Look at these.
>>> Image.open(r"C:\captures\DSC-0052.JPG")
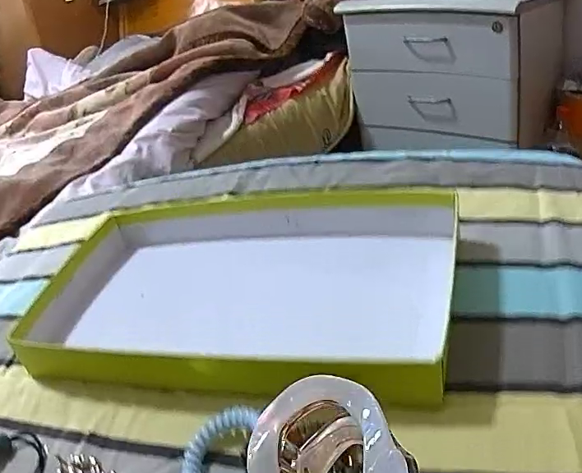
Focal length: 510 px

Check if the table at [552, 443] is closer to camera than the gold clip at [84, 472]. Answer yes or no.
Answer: yes
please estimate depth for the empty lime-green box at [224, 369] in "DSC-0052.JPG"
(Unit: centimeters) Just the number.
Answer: 23.7
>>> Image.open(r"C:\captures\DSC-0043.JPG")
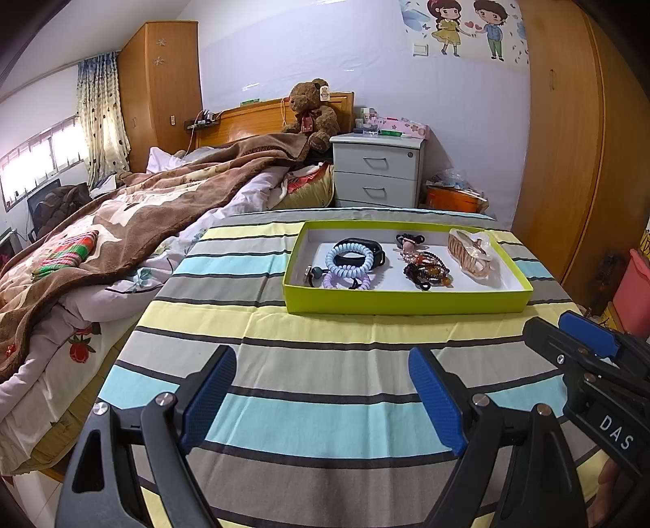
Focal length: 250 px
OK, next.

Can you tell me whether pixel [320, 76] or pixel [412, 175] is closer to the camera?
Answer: pixel [412, 175]
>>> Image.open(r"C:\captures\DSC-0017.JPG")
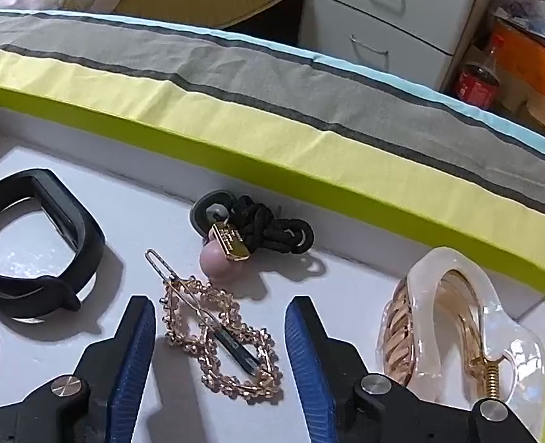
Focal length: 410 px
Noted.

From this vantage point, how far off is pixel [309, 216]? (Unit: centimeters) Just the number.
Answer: 14.9
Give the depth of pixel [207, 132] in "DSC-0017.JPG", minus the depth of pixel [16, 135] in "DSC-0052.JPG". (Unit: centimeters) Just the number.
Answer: -127.7
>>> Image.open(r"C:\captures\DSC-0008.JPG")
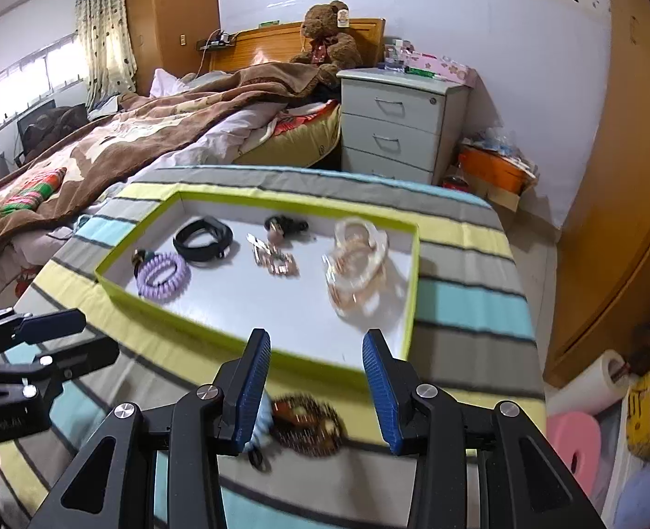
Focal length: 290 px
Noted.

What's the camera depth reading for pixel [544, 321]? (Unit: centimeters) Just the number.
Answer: 76.1
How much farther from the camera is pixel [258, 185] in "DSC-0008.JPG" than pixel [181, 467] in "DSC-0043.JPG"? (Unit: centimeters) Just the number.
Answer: 32.4
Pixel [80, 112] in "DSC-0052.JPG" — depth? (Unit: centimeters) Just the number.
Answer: 130.0
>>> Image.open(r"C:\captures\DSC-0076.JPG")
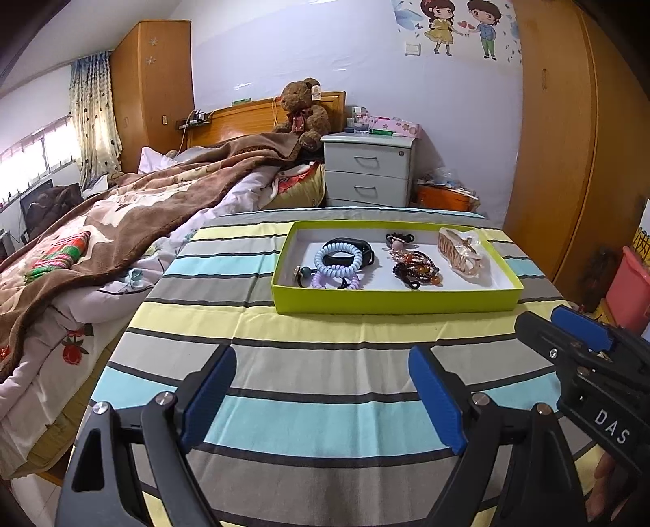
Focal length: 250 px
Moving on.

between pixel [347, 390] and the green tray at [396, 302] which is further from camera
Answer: green tray at [396, 302]
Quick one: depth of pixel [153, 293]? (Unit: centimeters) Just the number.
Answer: 27.6
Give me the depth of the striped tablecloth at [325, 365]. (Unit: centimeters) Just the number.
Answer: 19.9
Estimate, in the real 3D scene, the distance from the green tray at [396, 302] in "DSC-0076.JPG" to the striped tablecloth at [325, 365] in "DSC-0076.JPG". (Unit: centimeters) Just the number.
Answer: 8.8
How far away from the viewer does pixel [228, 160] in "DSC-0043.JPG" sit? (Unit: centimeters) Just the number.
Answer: 118.7
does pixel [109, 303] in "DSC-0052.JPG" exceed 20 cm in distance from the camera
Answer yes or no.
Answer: yes
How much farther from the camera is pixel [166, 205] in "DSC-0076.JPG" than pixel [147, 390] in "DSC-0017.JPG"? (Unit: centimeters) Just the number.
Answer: 59.8
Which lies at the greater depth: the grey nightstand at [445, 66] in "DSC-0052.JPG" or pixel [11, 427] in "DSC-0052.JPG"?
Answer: grey nightstand at [445, 66] in "DSC-0052.JPG"
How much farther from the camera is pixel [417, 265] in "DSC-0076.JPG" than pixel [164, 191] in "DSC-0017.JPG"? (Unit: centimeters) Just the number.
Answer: 11.9
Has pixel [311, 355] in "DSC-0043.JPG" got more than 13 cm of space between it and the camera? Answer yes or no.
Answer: yes
